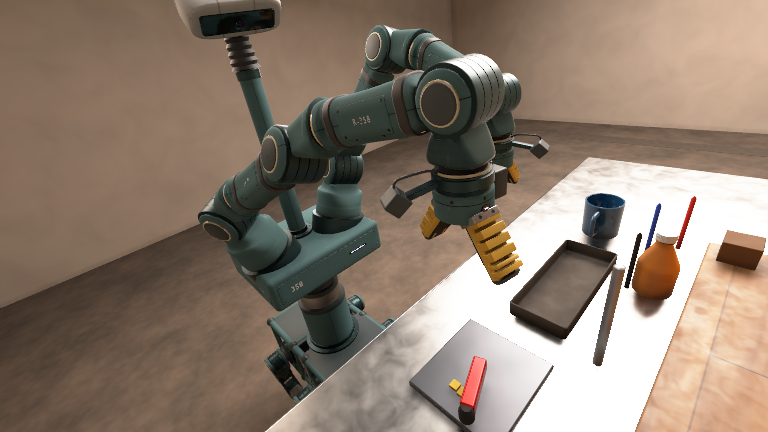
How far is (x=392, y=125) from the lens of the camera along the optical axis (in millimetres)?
375

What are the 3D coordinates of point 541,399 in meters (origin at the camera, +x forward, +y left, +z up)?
(0.564, -0.268, -0.312)

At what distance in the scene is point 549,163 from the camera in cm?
350.3

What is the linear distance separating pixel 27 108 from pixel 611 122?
5.878m

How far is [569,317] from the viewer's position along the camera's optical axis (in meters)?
0.697

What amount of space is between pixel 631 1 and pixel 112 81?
5.203m

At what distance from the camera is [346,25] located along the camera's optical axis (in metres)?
4.047

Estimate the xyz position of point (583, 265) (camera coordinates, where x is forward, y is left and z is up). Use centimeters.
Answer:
(82.8, -49.8, -12.4)

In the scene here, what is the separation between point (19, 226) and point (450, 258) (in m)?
3.346

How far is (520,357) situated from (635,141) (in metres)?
4.096

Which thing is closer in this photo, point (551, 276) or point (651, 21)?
point (551, 276)

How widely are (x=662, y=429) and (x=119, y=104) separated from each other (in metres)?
3.745

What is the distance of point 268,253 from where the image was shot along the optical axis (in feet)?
2.834

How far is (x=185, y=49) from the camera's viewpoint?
3.025 metres

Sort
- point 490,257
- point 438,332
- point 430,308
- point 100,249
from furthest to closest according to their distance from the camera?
point 100,249, point 430,308, point 438,332, point 490,257

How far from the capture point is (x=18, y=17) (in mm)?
2330

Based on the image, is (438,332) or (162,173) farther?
(162,173)

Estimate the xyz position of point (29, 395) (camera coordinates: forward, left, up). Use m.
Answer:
(1.834, 1.961, -0.993)

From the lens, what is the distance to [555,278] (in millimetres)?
803

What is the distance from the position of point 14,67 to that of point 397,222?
3029 mm

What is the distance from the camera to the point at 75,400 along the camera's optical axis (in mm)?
1758

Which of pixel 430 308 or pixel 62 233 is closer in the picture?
pixel 430 308

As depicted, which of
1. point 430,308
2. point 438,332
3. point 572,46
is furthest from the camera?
point 572,46
